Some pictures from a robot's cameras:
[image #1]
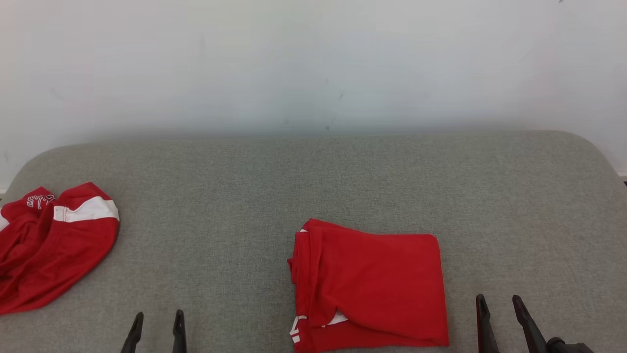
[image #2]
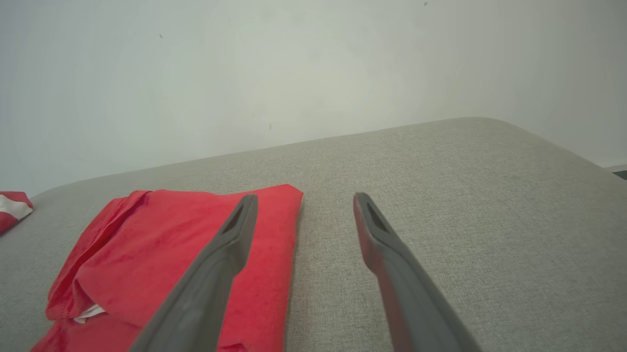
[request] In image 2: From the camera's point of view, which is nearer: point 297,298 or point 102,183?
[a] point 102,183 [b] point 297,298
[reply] [b] point 297,298
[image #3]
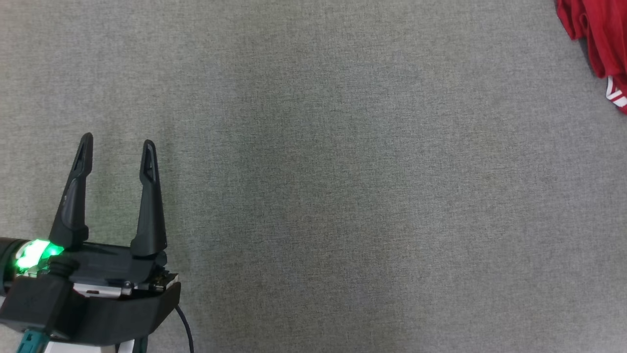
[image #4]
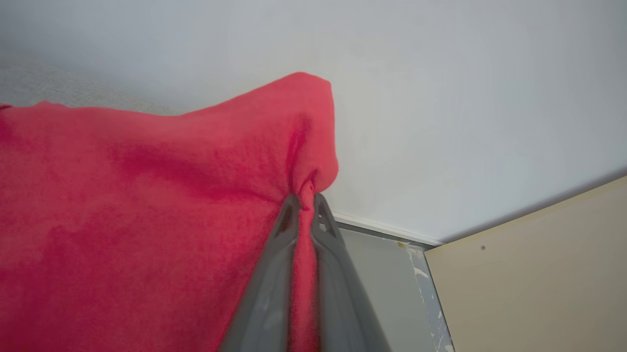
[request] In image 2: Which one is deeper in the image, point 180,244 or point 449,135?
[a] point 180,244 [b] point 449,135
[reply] [b] point 449,135
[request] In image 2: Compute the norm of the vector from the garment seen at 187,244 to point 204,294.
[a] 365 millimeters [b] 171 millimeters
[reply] [b] 171 millimeters
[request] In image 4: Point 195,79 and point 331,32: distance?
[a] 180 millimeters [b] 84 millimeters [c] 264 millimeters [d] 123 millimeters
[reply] [a] 180 millimeters
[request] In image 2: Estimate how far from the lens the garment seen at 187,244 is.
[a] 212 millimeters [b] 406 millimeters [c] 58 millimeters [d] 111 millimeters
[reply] [a] 212 millimeters
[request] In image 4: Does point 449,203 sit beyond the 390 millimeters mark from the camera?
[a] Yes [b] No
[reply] [a] Yes
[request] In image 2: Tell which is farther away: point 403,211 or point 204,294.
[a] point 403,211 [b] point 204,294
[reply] [a] point 403,211
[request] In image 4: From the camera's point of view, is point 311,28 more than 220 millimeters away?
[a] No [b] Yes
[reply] [b] Yes
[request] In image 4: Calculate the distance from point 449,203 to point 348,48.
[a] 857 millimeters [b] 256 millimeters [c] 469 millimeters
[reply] [c] 469 millimeters
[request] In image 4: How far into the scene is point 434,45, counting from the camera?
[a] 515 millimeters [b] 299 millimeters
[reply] [b] 299 millimeters
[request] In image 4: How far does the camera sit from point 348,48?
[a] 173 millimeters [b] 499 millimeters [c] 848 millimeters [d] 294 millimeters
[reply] [d] 294 millimeters
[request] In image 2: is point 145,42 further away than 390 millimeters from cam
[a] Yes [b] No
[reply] [a] Yes
